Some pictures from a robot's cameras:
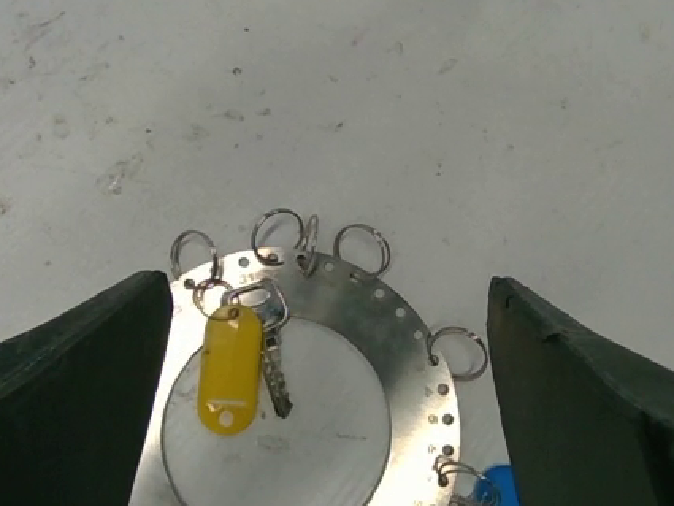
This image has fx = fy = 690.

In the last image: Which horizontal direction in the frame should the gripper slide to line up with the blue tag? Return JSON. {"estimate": "right"}
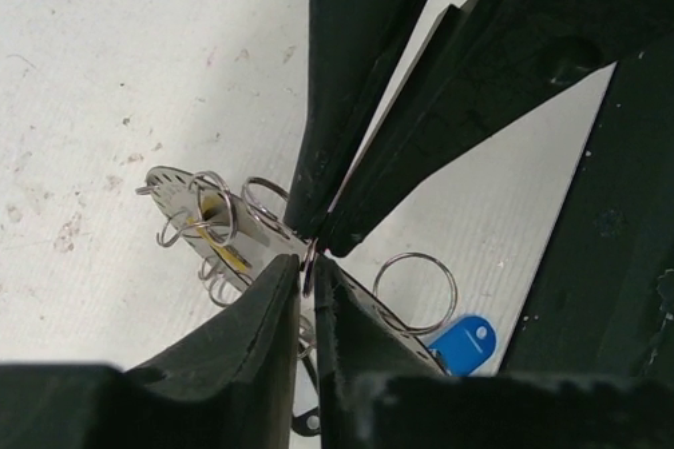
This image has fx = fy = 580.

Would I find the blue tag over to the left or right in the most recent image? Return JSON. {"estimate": "right"}
